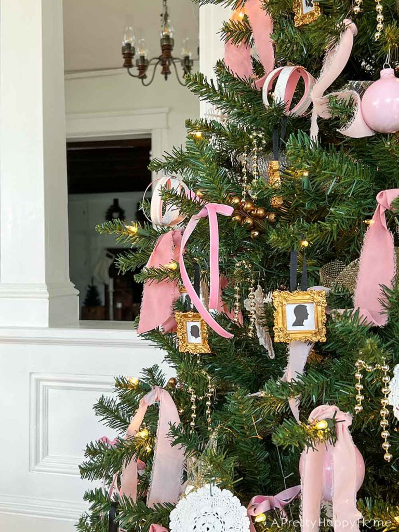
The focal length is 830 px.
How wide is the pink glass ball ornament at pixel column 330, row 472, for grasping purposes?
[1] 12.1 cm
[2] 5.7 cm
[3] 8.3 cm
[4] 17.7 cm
3
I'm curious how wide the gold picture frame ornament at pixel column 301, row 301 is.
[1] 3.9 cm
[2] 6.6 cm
2
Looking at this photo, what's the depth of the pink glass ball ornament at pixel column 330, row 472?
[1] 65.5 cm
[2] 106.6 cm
2
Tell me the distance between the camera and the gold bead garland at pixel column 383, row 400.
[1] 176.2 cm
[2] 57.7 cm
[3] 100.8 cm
3
